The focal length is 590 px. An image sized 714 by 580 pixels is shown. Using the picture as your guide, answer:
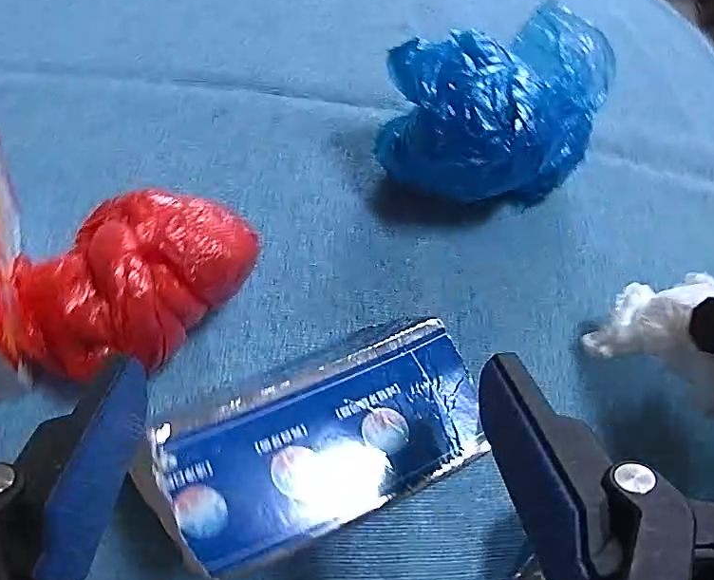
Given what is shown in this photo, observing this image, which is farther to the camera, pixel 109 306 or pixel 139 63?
pixel 139 63

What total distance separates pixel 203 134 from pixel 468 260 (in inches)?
5.05

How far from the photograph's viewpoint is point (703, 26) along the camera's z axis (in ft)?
5.798

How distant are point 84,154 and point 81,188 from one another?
0.065ft

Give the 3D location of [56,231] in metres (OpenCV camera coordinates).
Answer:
(-0.118, -0.021, 0.207)

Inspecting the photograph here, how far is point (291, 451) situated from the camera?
5.25 inches

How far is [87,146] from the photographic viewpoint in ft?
0.759

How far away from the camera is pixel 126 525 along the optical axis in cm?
16.1

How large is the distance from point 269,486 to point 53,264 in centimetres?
9.3

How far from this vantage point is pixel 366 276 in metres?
0.225

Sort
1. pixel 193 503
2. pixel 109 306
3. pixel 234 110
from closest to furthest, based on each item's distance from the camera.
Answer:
1. pixel 193 503
2. pixel 109 306
3. pixel 234 110

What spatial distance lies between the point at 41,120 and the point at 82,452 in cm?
21.4

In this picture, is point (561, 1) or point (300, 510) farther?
point (561, 1)

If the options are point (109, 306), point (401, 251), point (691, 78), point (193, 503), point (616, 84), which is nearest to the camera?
point (193, 503)

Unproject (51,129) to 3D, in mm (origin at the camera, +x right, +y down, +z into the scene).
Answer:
(-139, -71, 232)

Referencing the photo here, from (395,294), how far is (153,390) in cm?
9.6

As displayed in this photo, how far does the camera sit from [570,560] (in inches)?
2.90

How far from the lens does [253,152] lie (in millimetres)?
246

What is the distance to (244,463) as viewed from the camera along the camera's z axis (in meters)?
0.129

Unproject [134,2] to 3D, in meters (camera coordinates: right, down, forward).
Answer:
(-0.129, -0.165, 0.291)

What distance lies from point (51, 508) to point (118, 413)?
2.8 cm

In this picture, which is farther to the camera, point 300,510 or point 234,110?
point 234,110

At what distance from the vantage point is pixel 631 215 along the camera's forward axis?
27.1 cm
